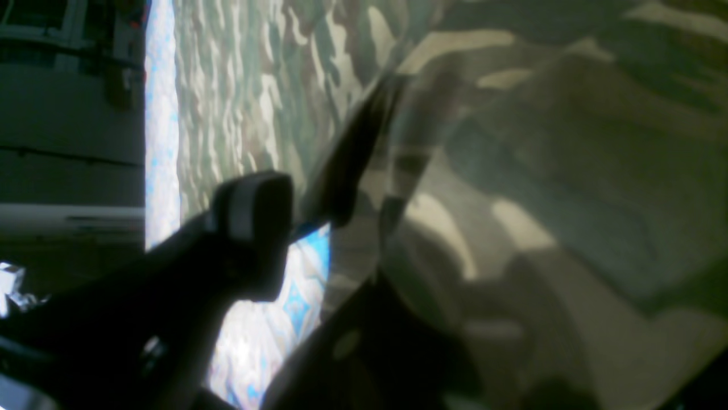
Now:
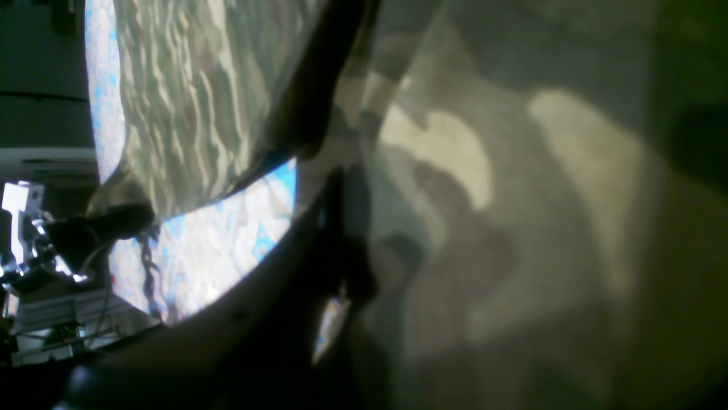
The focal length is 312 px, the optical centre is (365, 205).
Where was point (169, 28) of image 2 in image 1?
[226, 119]
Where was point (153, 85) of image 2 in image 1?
[207, 161]
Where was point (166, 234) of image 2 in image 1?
hidden
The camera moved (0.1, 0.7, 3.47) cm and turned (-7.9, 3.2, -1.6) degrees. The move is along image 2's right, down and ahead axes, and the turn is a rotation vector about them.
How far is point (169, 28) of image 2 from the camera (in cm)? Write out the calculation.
Same point in image 1: (226, 119)
Lens distortion: small
Corrected for the turn = (226, 119) rotated by (7.9, -3.2, 1.6) degrees = (200, 63)
Disparity in y = 63 - 28 = 35 px
Pixels from centre = 63 - 205 = -142 px
Depth = (focal length · move down - pixels from centre · move ahead) / disparity = (312 · 0.7 - (-142) · 3.47) / 35 = (218.4 - (-492.74)) / 35 = 711.14 / 35 = 20.3 cm
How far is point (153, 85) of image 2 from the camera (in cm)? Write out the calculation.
Same point in image 1: (207, 161)
Lens distortion: small
Corrected for the turn = (207, 161) rotated by (7.9, -3.2, 1.6) degrees = (181, 109)
Disparity in x = 181 - 153 = 28 px
Pixels from centre = 181 - 365 = -184 px
Depth = (focal length · move right - pixels from centre · move ahead) / disparity = (312 · 0.1 - (-184) · 3.47) / 28 = (31.2 - (-638.48)) / 28 = 669.68 / 28 = 23.9 cm
